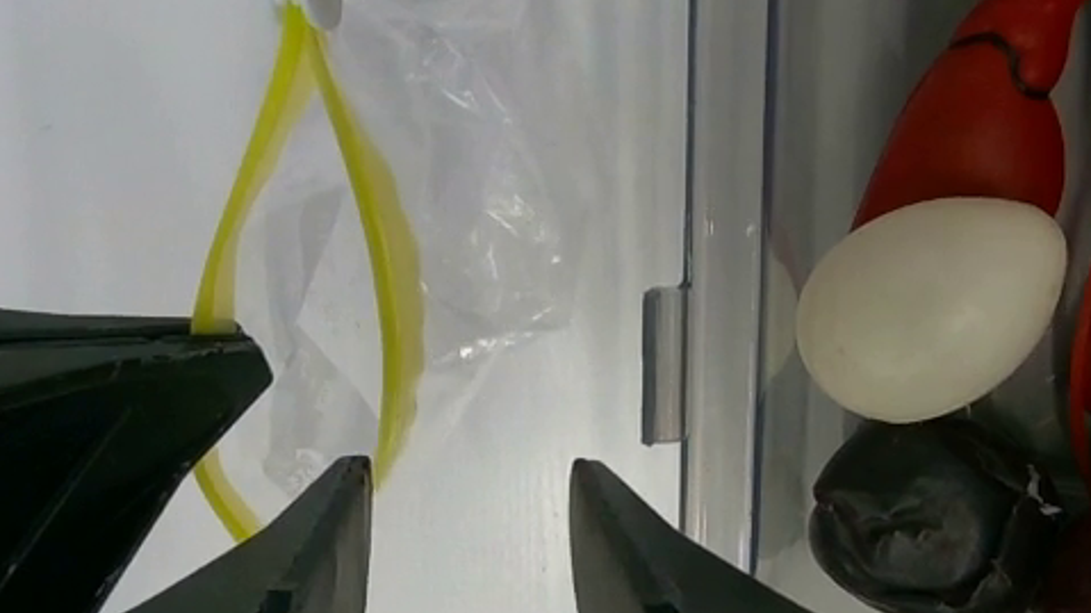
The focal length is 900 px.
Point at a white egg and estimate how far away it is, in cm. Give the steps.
Location: (921, 311)
Edge pixels: (891, 213), (981, 394)
Size in pixels = sqrt((981 - 891)**2 + (394 - 213)**2) = 202 px
Actual size ~ 4.5 cm
Distance = focal length * actual size / size in pixels = 900 * 4.5 / 202 = 20.0 cm
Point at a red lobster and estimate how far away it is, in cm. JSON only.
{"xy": [978, 128], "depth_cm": 20.8}
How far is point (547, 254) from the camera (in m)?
0.291
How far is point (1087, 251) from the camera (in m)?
0.223
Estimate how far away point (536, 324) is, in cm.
29.7
